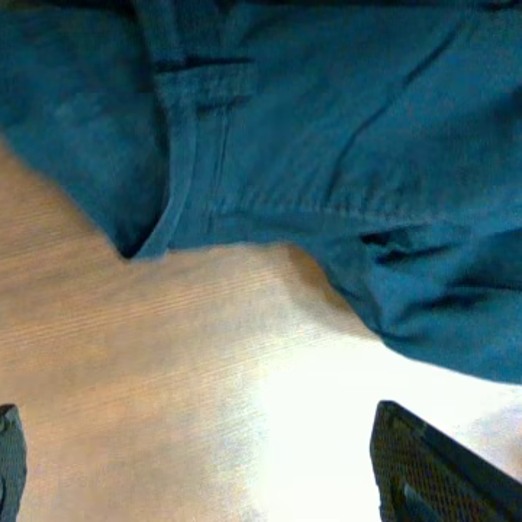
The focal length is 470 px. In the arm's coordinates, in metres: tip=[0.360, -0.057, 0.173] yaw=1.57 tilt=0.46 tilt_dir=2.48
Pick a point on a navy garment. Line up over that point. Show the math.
Navy garment: at (413, 137)
Where the gripper would land: (105, 289)
Error right in the picture ~ 0.132 m
Error up in the picture ~ 0.081 m
Picture right, in the arm's axes = (cos(yaw), sin(yaw)) = (cos(1.57), sin(1.57)) = (0.001, 1.000)
Picture up, in the arm's axes = (-sin(yaw), cos(yaw)) = (-1.000, 0.001)
Move = error right * picture right + error up * picture up = 0.132 * (0.001, 1.000) + 0.081 * (-1.000, 0.001) = (-0.081, 0.132) m
Goal = tip + move = (0.360, -0.057) + (-0.081, 0.132) = (0.279, 0.075) m
Distance to move = sqrt((-0.081)**2 + 0.132**2) = 0.155 m
Lined up before moving (within 0.02 m)? 0.155 >= 0.02, so no
